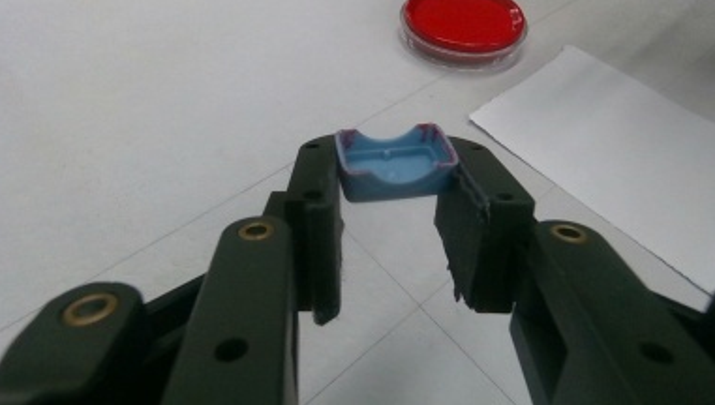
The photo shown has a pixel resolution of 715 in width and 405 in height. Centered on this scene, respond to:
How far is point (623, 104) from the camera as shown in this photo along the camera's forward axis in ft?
0.76

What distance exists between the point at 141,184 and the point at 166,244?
3.8cm

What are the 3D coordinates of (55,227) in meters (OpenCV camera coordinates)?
(-0.130, 0.011, 0.176)

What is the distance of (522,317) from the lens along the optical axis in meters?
0.08

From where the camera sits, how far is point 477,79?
0.24m

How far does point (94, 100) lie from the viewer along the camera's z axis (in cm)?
22.3

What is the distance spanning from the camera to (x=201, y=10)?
27.9cm

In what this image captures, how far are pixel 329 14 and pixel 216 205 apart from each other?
0.17 metres

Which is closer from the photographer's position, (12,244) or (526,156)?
(12,244)

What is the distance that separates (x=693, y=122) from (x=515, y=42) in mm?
109

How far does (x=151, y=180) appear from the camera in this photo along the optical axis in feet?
0.63

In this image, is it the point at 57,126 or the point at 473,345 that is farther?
the point at 57,126

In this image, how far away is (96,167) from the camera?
0.20m

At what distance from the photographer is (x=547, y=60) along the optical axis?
0.26 m

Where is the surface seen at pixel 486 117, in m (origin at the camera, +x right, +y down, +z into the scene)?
(0.071, -0.047, 0.222)

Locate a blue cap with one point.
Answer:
[396, 164]

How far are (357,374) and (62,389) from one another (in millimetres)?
112

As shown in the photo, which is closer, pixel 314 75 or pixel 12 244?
pixel 12 244
